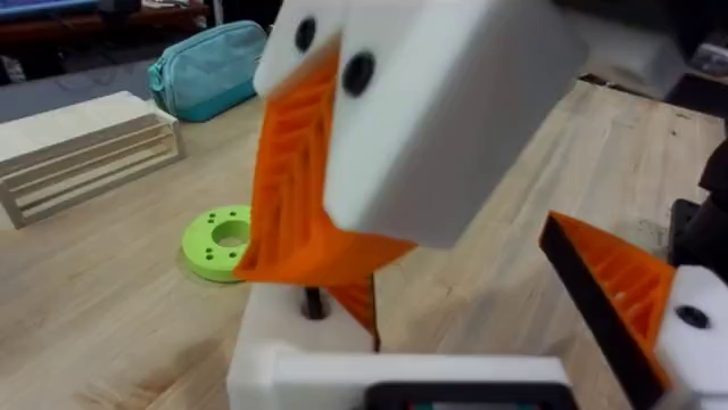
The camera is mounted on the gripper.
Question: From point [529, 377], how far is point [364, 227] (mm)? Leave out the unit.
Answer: 50

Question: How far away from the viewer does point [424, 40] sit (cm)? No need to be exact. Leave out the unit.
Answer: 8

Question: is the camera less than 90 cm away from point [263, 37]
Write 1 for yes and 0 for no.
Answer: 1

